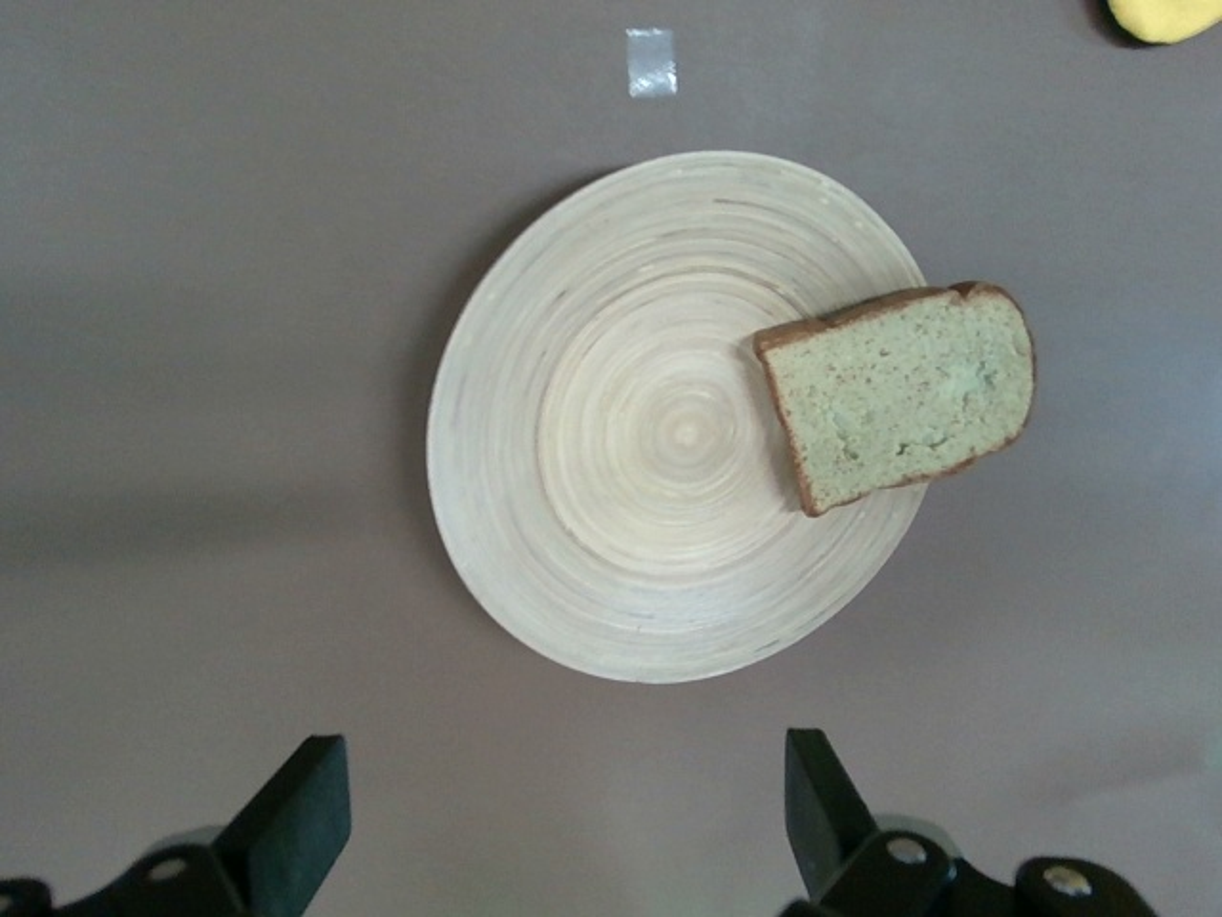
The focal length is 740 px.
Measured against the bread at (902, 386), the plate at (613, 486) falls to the left in the image.
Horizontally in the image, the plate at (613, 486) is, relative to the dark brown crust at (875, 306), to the left.
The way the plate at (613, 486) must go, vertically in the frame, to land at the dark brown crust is up.
